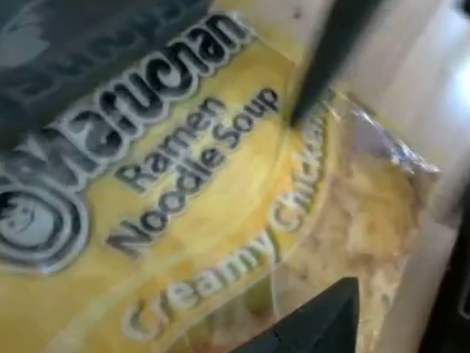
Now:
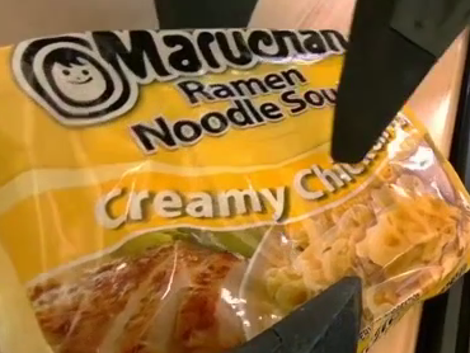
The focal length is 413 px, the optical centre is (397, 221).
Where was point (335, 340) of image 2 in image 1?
on the gripper
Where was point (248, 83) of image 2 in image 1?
moved
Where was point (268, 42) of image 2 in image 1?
moved
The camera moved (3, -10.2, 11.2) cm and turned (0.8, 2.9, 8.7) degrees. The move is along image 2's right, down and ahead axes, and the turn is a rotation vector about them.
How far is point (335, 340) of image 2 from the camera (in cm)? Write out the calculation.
Match in image 1: it moves with the camera, so can't triangulate
Depth ~ 8.1 cm
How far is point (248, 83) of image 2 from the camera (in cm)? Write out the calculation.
Match in image 1: it moved, so can't triangulate
Depth ~ 13.9 cm
